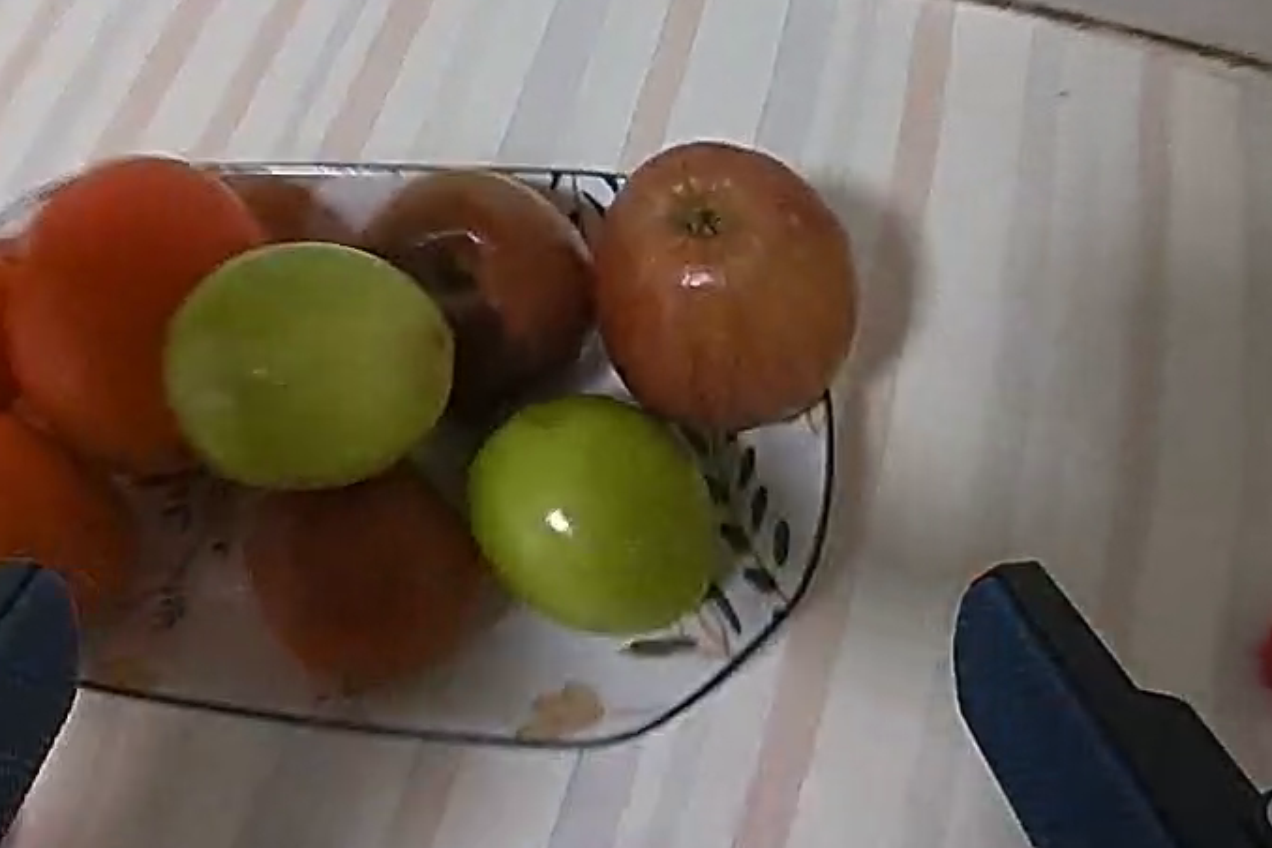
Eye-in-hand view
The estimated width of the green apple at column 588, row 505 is 5.3 cm.
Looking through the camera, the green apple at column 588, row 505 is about 25.4 cm away.
